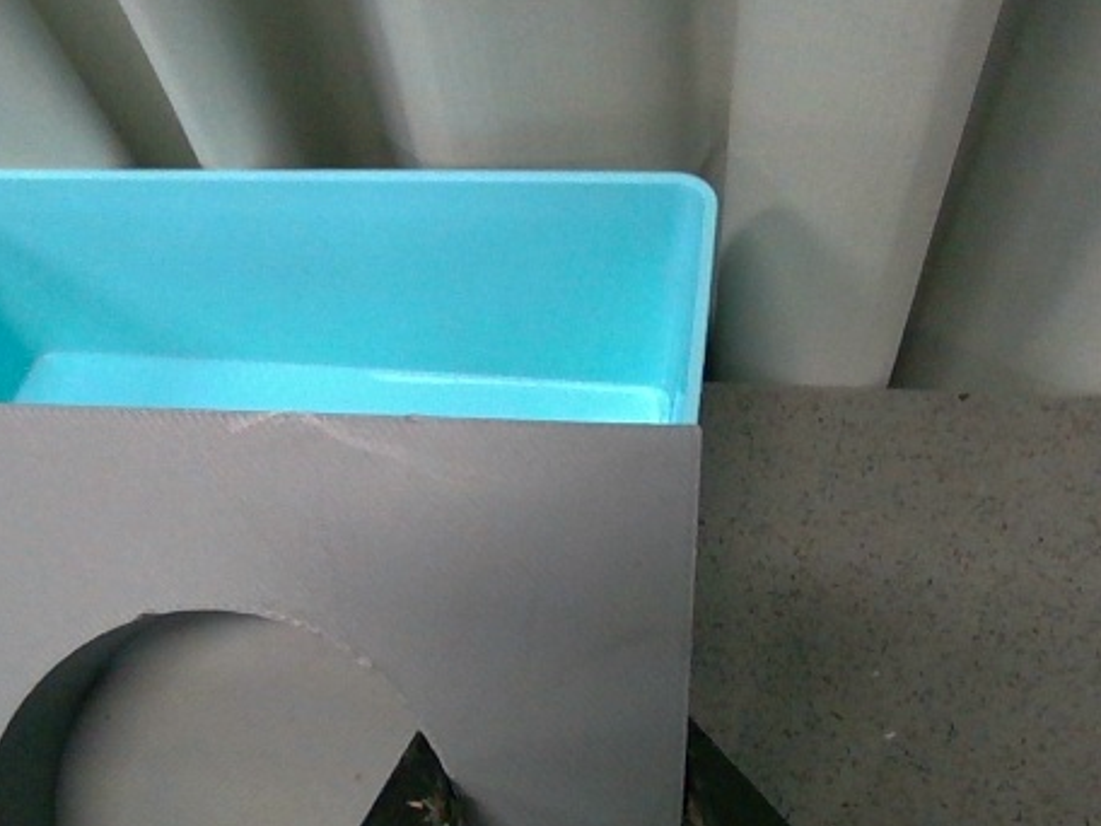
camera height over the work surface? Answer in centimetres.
31.8 cm
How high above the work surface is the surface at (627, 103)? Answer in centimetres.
10.6 cm
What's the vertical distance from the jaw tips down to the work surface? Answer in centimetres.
22.0 cm
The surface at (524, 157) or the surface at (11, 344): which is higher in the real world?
the surface at (524, 157)
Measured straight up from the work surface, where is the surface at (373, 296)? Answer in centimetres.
4.8 cm
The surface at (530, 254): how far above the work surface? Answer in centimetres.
7.1 cm
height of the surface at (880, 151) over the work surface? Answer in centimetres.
11.2 cm
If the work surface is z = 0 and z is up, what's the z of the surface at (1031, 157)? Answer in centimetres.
6.9 cm
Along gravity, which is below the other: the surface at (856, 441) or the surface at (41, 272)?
the surface at (856, 441)
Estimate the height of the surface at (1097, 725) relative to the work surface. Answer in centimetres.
0.0 cm
